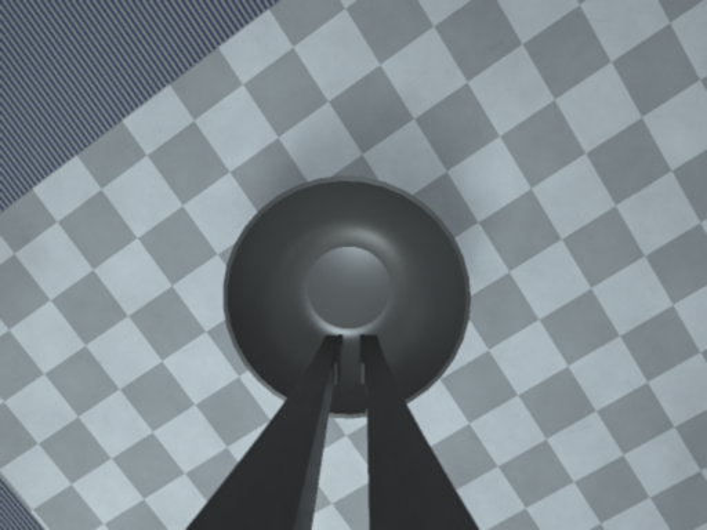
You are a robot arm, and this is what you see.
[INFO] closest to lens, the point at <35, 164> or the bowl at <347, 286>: the bowl at <347, 286>
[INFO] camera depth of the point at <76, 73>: 103.1 centimetres
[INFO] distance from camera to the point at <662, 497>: 30.6 centimetres
